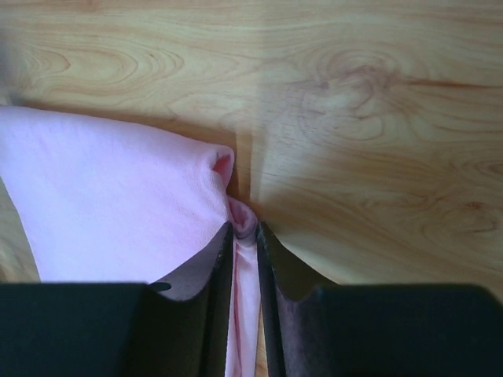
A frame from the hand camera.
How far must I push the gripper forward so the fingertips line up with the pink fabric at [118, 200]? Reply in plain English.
30 mm in the pointing direction.

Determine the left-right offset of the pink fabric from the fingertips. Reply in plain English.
76 mm left, approximately.

